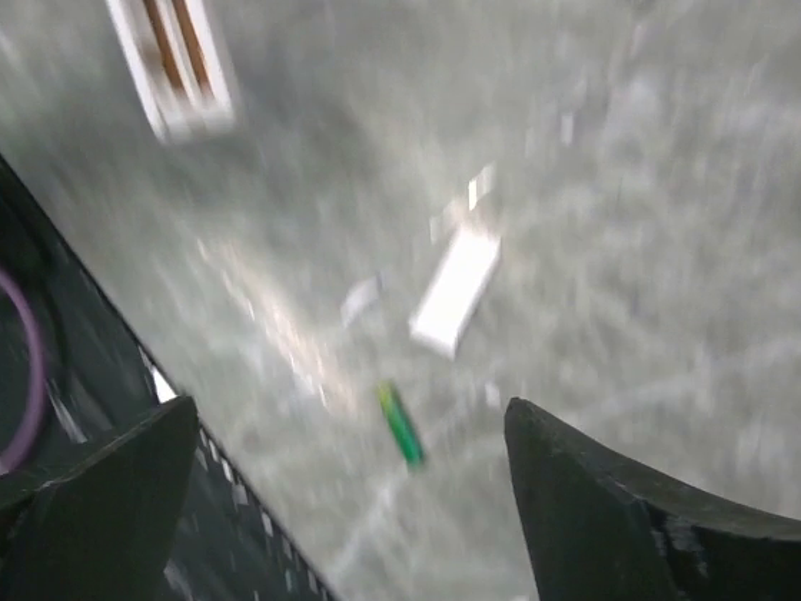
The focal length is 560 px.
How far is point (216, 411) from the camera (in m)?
0.324
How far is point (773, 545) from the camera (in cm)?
5.0
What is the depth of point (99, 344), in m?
0.344
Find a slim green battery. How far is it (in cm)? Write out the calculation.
Position in the image: (394, 411)
Edge pixels: (382, 384), (418, 465)
Apparent size = √((418 - 382)² + (465 - 384)²) = 89 px
True size ≈ 4.6 cm
Distance from the camera = focal length · true size / apparent size = 560 · 4.6 / 89 = 28.9 cm
